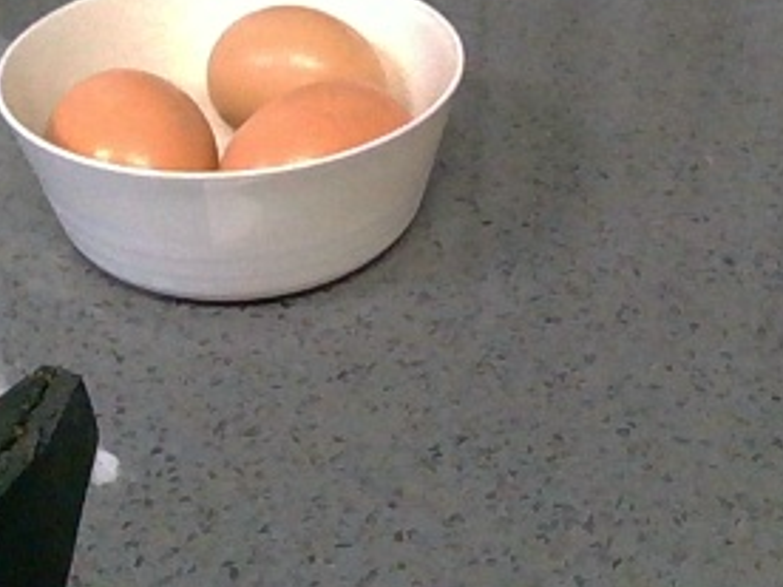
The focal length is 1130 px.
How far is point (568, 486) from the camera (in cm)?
23.2
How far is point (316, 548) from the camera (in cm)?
21.7
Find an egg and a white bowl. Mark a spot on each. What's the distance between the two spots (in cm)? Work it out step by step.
Egg: at (137, 120), depth ≈ 27.7 cm
White bowl: at (262, 233), depth ≈ 25.8 cm
Gap in the image plane ≈ 4.3 cm
Depth gap = 27.7 − 25.8 = 1.9 cm
Distance = √(gap in the image plane² + depth gap²) = √(4.3² + 1.9²) = 4.7 cm
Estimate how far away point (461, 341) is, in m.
0.27
